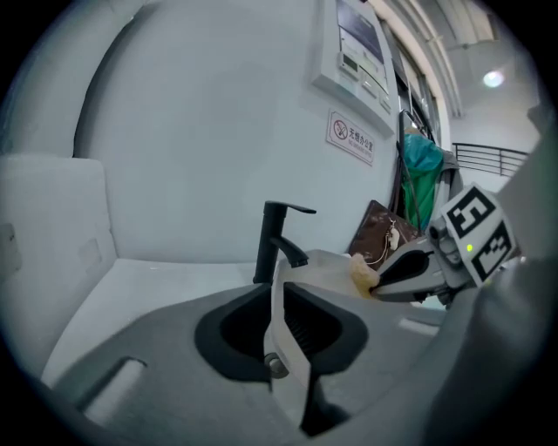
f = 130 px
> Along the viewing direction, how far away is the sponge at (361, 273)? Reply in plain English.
I'd say 161 mm.
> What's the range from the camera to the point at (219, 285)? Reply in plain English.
Roughly 242 mm.
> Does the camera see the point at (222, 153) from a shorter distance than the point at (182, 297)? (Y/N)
N
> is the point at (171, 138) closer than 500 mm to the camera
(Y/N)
Y
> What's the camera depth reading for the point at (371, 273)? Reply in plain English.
Maybe 153 mm.
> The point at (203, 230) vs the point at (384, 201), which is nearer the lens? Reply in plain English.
the point at (203, 230)
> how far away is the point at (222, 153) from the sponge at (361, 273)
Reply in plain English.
Somewhere around 340 mm.
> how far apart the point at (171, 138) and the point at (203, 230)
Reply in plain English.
Around 216 mm, point to point.
